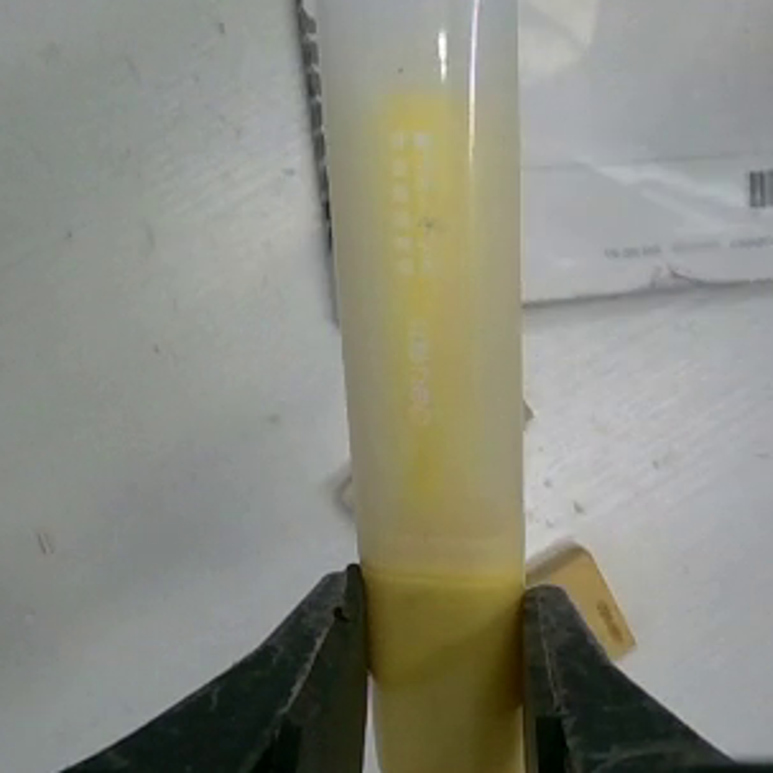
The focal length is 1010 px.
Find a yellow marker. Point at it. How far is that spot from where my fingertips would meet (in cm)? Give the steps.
Where the fingertips would meet: pixel (449, 605), depth ~ 14.9 cm
Yellow marker: pixel (417, 21), depth ~ 11.2 cm
Forward = object depth - fingertip depth = 11.2 - 14.9 = -3.7 cm
Right of the fingertips ~ -0.2 cm
Down from the fingertips ~ -7.0 cm
Distance = sqrt(forward**2 + right**2 + down**2) = sqrt((-3.7)**2 + (-0.2)**2 + (-7.0)**2) = 7.9 cm
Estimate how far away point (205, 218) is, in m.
0.26
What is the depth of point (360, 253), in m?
0.12
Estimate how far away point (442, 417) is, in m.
0.13
